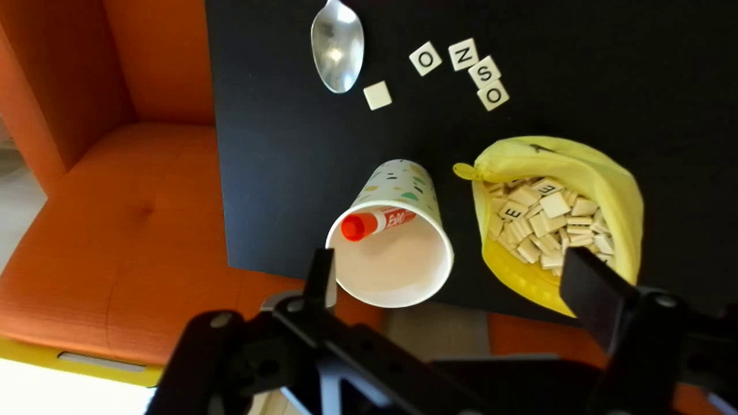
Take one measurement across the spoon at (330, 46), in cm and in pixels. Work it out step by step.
Physical span ≈ 4.0 cm
Endpoints: (311, 46), (364, 46)
Span in pixels = 364 - 311 = 53 px
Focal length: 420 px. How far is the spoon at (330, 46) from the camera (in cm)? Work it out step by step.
Depth = focal length · physical span / span in pixels = 420 · 4.0 / 53 = 31.7 cm
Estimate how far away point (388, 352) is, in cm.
8.9
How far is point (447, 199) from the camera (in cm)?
38.1
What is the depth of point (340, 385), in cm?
9.4
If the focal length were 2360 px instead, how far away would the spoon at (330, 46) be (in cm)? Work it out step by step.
Depth = focal length · physical span / span in pixels = 2360 · 4.0 / 53 = 178.1 cm
